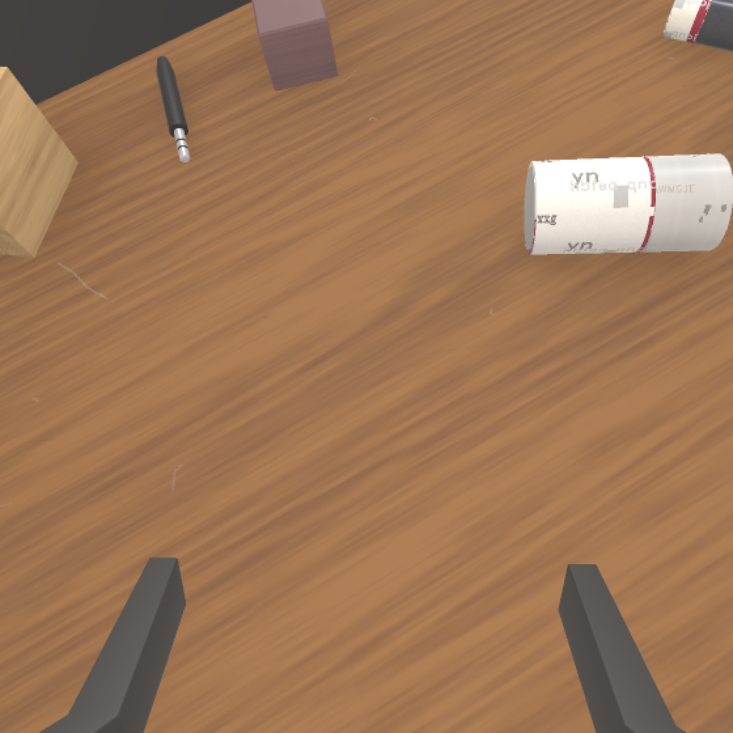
The cube at (295, 41) closer than 3.4 inches to the lens? Yes or no? -> No
camera-to-spot at pixel (229, 367) minus camera-to-spot at pixel (415, 533), in inches? -> Roughly 1.0 inches
What's the range from the camera to the plug at (173, 106), in inches? -> Roughly 8.8 inches
I want to know how far the battery at (627, 204) is from the camera. In inches, please. -> Roughly 6.6 inches
How far from the camera would you say the spot at pixel (407, 571) is, in inches? -> Roughly 6.2 inches
Say the depth of the spot at pixel (551, 587). In inches, please. -> Roughly 6.0 inches
